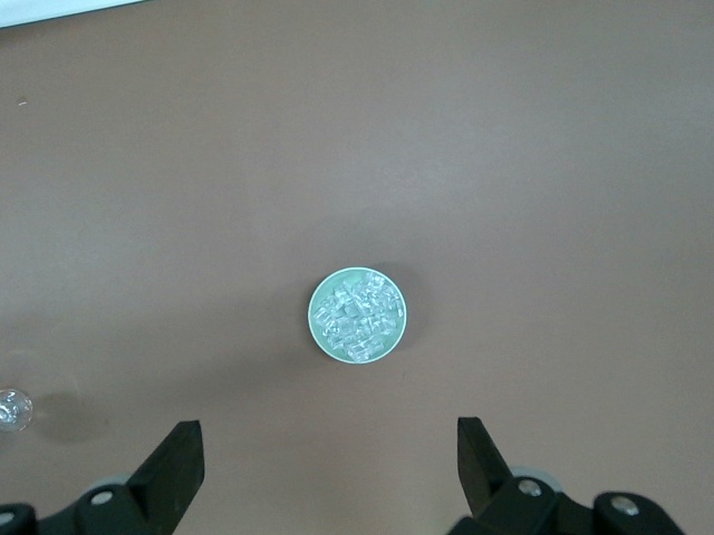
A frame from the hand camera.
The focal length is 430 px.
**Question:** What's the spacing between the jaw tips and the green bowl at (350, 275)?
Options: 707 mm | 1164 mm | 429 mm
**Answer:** 429 mm

